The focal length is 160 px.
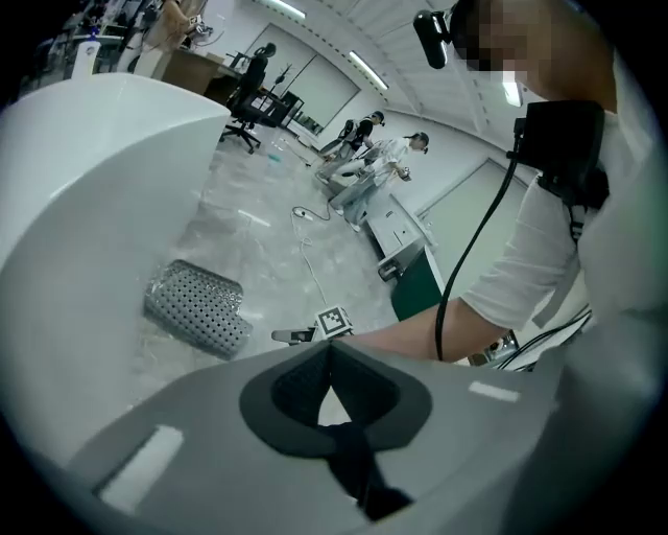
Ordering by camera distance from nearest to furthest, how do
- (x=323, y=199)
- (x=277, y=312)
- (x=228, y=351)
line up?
(x=228, y=351), (x=277, y=312), (x=323, y=199)

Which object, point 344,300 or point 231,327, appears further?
point 344,300

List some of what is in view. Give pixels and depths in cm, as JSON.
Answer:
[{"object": "mat", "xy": [196, 308], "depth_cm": 44.5}]

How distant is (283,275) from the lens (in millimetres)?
944

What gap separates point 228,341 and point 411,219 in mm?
2273

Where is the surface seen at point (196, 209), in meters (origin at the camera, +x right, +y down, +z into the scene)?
(-0.788, -0.323, 0.716)

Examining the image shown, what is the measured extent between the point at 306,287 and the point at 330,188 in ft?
8.17

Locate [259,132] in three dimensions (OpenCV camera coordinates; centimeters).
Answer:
(-139.8, -254.4, 230.7)

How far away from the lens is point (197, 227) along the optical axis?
2.251ft

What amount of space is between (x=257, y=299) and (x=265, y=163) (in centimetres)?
178.0

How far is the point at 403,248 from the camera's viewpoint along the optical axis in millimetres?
1976

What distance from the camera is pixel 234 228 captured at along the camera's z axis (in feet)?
2.84

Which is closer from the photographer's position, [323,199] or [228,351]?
[228,351]

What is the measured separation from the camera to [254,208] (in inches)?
42.92

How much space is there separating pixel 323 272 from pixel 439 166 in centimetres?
301.7

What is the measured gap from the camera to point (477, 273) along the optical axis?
1.68 m

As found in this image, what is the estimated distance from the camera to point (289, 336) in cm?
35.3

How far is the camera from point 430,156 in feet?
8.16
